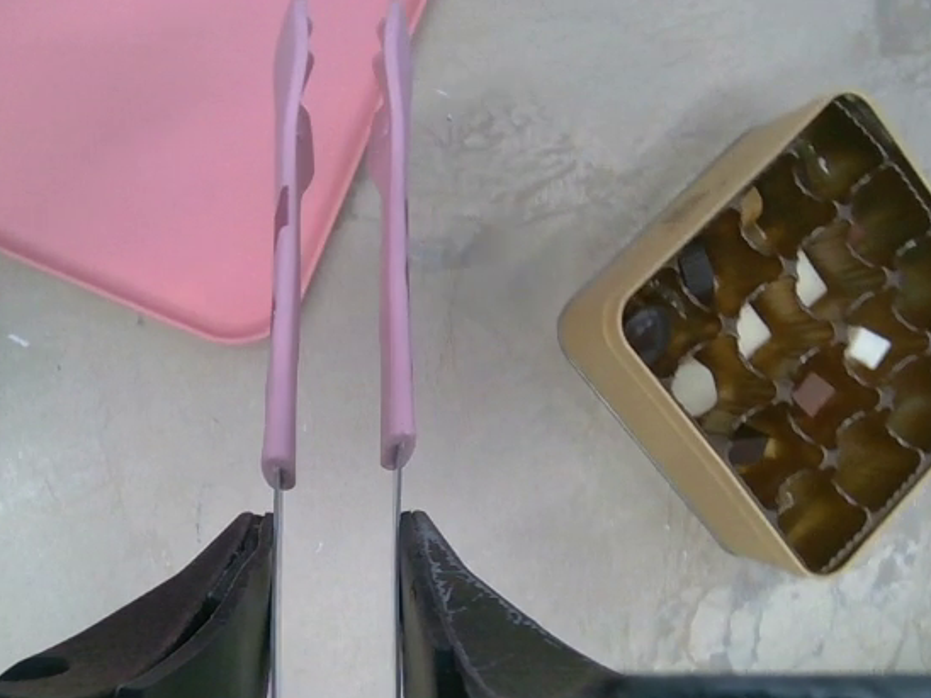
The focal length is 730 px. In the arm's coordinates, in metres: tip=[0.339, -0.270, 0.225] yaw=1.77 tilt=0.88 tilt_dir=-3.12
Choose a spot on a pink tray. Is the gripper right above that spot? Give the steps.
Pink tray: pixel (51, 118)
Spot straight below the gripper: (264, 471)
Error right in the picture ≈ -0.097 m
Error up in the picture ≈ 0.157 m
Picture right, in the arm's axes = (cos(yaw), sin(yaw)) = (cos(1.77), sin(1.77)) = (-0.198, 0.980)
Picture up, in the arm's axes = (-sin(yaw), cos(yaw)) = (-0.980, -0.198)
Move = error right × picture right + error up × picture up = -0.097 × (-0.198, 0.980) + 0.157 × (-0.980, -0.198) = (-0.135, -0.126) m
New position = tip + move = (0.339, -0.270) + (-0.135, -0.126) = (0.204, -0.396) m
Length of the move = √((-0.135)² + (-0.126)²) = 0.185 m
Lined up (within 0.02 m)? 0.185 ≥ 0.02, so no
